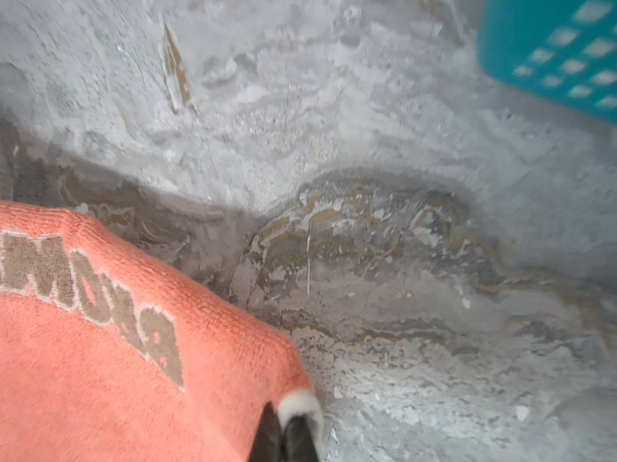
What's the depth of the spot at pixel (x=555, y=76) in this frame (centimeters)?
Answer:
It's roughly 12.8 cm from the lens.
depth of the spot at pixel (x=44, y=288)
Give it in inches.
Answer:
About 5.6 in.
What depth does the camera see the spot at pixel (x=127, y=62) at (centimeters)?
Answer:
Roughly 17.8 cm from the viewpoint.
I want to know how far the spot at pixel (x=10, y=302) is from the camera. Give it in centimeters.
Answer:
14.9 cm.
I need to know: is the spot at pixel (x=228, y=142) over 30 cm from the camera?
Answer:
No
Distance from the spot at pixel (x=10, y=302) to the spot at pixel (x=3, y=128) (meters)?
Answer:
Roughly 0.108 m in a straight line.
